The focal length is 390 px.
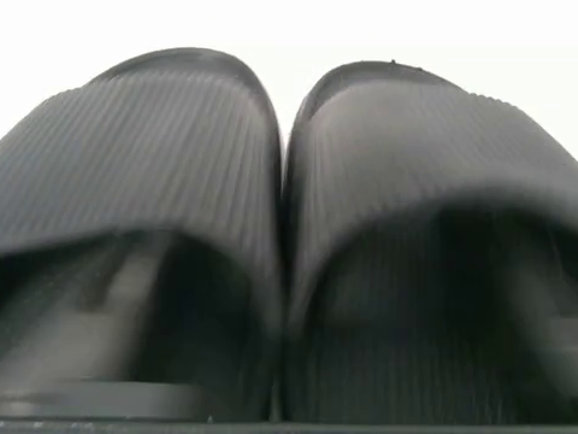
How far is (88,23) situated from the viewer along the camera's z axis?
0.687ft

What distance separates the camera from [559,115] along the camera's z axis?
192 millimetres

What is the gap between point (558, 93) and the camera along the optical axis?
0.198 metres

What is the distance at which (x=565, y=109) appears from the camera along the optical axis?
19.4cm

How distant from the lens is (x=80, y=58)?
198mm
